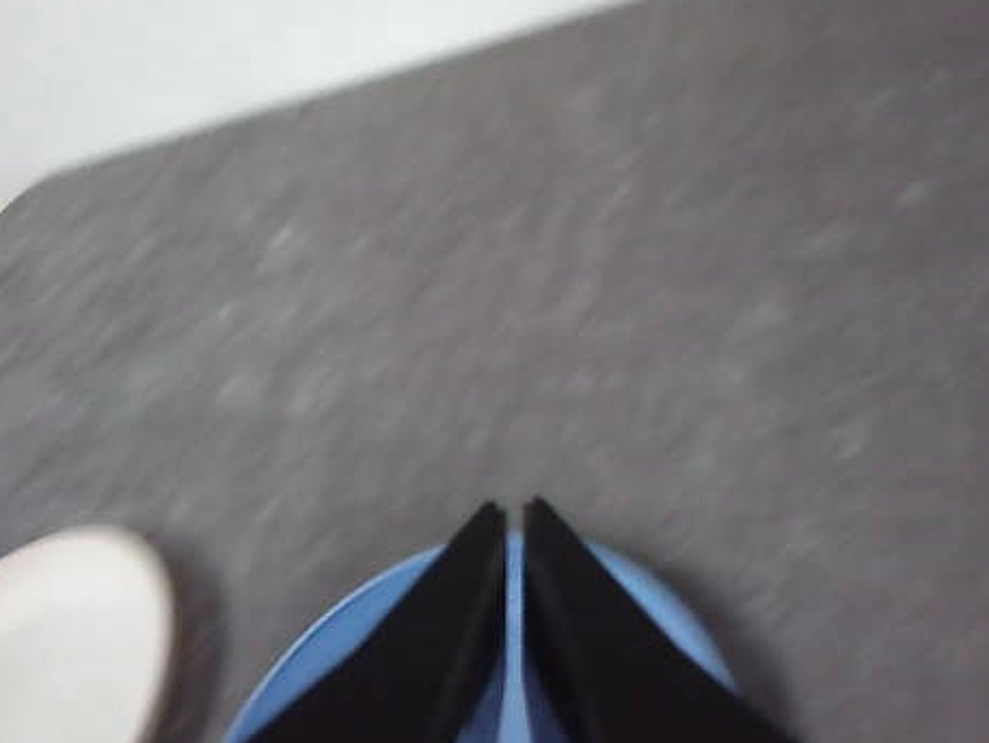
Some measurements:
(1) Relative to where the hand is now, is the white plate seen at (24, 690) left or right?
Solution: Hmm, left.
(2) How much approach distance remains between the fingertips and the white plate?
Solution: Roughly 252 millimetres.
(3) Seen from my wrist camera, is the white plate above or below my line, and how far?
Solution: Approximately 259 millimetres down.
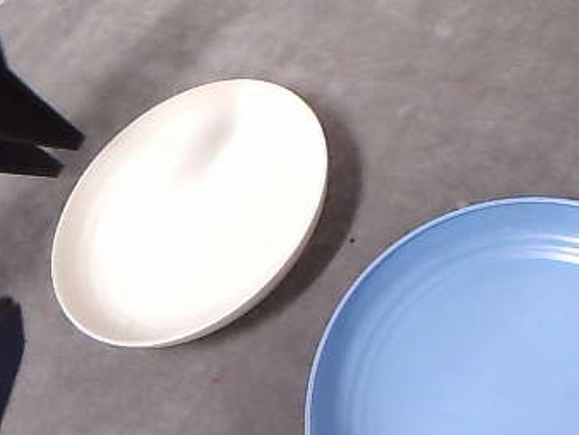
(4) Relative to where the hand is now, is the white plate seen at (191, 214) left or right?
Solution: Hmm, left.
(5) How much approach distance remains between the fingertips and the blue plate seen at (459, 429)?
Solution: Roughly 178 millimetres.
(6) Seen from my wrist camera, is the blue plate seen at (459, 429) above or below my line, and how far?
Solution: Approximately 183 millimetres down.
